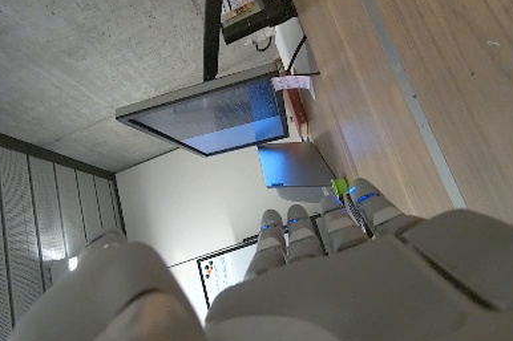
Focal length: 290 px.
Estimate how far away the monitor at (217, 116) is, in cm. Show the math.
Physical span ≈ 35.2 cm
Endpoints: (152, 135), (282, 99)
Span in the image = √((282 - 152)² + (135 - 99)²) = 135 px
Distance from the camera = focal length · physical span / span in the image = 290 · 35.2 / 135 = 75.6 cm
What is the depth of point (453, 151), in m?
0.23
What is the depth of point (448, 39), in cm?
19.4
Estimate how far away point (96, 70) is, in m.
1.48
